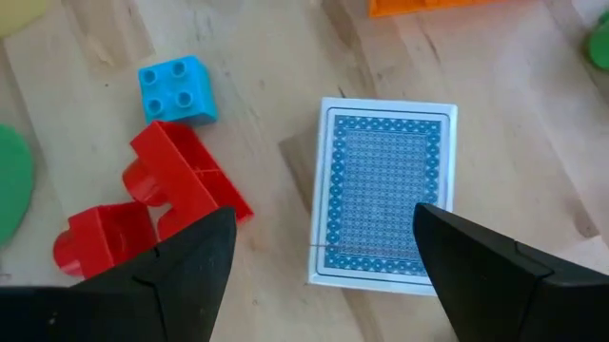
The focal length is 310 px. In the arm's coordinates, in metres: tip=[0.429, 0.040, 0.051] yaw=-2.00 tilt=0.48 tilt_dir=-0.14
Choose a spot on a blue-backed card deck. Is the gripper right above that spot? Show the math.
Blue-backed card deck: at (383, 190)
Spot straight below the gripper: (336, 216)
Gap right in the image ≈ 0.023 m
Gap up in the image ≈ 0.012 m
Image right, in the arm's axes = (cos(yaw), sin(yaw)) = (cos(-2.00), sin(-2.00)) = (-0.416, -0.909)
Image up, in the arm's axes = (-sin(yaw), cos(yaw)) = (0.909, -0.416)
Move = gap right × image right + gap up × image up = 0.023 × (-0.416, -0.909) + 0.012 × (0.909, -0.416) = (0.001, -0.026) m
New position = tip + move = (0.429, 0.040) + (0.001, -0.026) = (0.430, 0.014) m
Length of the move = √(0.001² + (-0.026)²) = 0.026 m
Lined up (within 0.02 m)? 0.026 ≥ 0.02, so no
